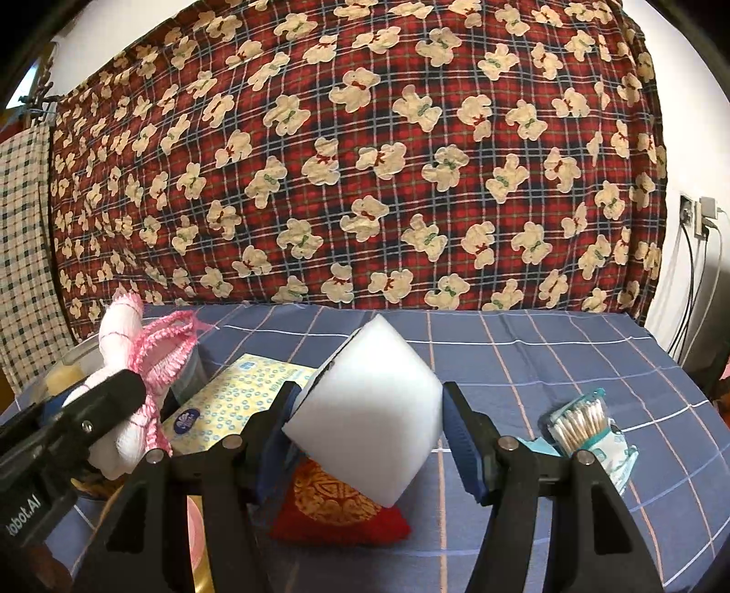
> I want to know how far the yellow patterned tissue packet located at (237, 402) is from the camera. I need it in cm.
19.2cm.
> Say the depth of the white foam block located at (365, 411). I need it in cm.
9.4cm.
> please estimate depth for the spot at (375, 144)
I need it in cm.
35.8cm.
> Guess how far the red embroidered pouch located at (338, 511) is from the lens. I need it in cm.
13.4cm.
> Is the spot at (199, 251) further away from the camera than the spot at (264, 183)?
Yes.
